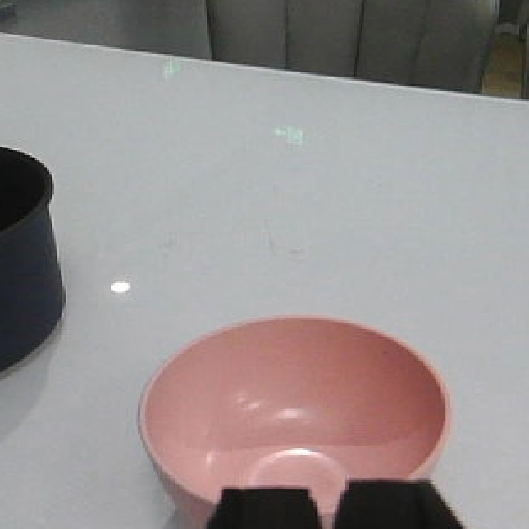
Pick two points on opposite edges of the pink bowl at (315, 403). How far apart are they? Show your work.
True size ≈ 13.3 cm
Opposite edges: (140, 423), (448, 415)
Size in pixels = √((448 - 140)² + (423 - 415)²) = 308 px
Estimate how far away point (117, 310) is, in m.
0.529
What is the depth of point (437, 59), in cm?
128.0
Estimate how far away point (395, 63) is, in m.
1.357
